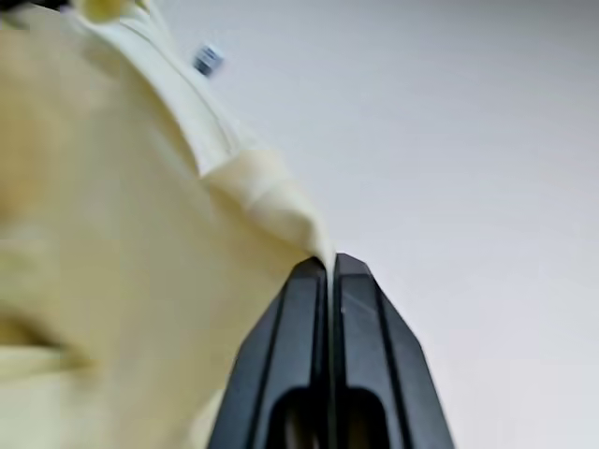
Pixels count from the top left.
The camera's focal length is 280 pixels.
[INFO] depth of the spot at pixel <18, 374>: 13 cm
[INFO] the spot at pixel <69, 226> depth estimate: 14 cm
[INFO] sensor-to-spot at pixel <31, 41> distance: 14 cm
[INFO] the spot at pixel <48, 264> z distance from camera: 14 cm
